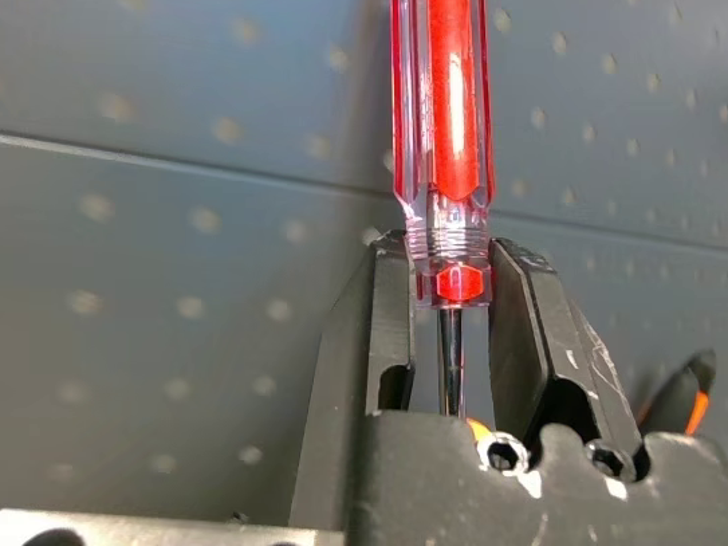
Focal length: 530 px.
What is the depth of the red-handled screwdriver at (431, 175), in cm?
12.1
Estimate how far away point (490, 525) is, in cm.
5.2
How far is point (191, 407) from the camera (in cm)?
14.8
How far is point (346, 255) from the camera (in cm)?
15.9
